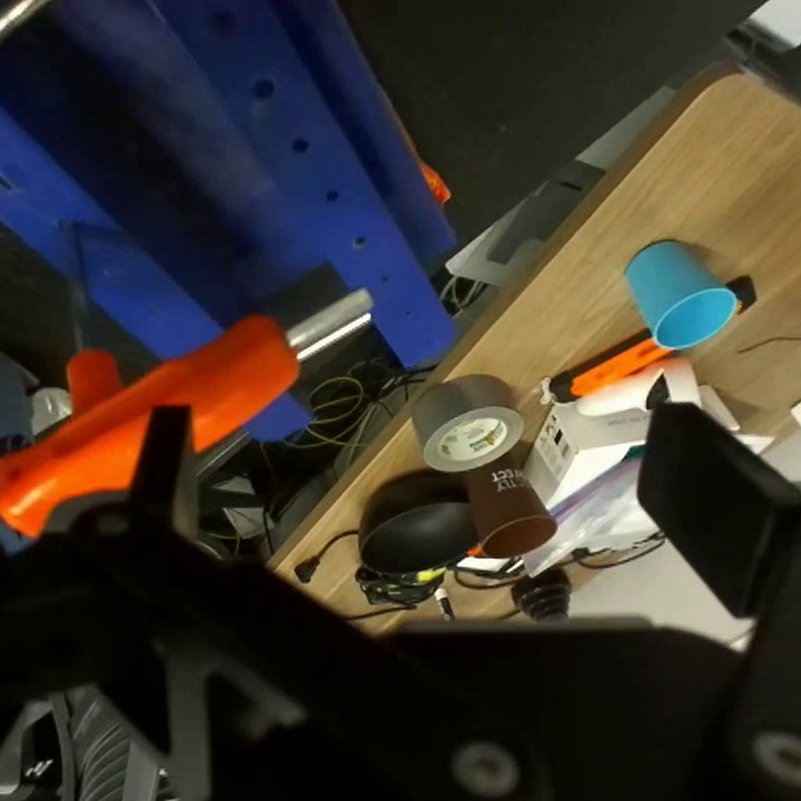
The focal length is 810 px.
toward the blue cup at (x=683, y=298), the camera-relative depth direction for the orange handle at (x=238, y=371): farther
The side of the image the orange handle must move toward to reach the blue cup is the right.
